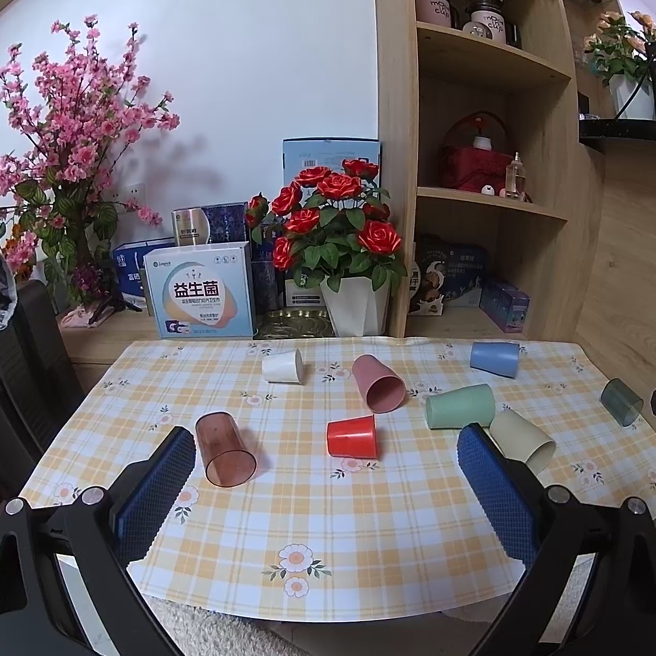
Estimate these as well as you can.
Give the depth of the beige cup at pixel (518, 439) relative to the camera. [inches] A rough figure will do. About 15 in.
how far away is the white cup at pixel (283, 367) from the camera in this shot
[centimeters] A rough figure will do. About 58 cm.
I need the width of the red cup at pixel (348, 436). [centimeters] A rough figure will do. About 7 cm.
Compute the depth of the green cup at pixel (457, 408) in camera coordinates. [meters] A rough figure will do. About 0.47 m.
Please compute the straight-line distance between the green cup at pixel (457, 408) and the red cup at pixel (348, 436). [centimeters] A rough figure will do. About 18 cm.
